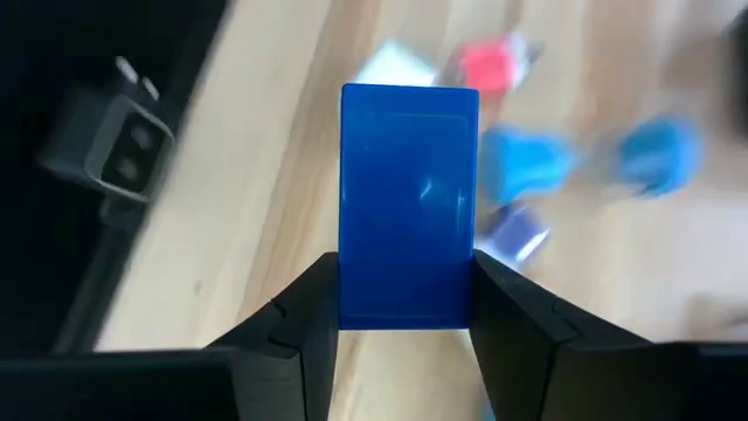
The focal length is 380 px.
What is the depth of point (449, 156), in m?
0.100
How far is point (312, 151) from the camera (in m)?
0.232
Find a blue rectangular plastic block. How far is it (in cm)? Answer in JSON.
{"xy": [409, 126], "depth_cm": 10.0}
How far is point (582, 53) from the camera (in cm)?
25.0
